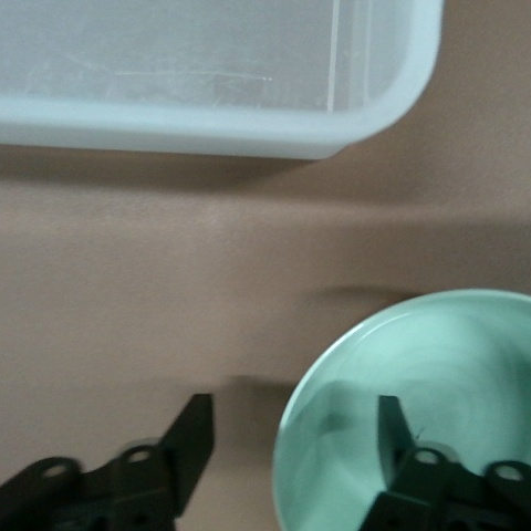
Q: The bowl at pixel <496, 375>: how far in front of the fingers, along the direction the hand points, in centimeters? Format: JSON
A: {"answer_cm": 0.8}
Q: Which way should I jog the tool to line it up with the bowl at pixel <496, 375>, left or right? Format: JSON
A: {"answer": "right"}
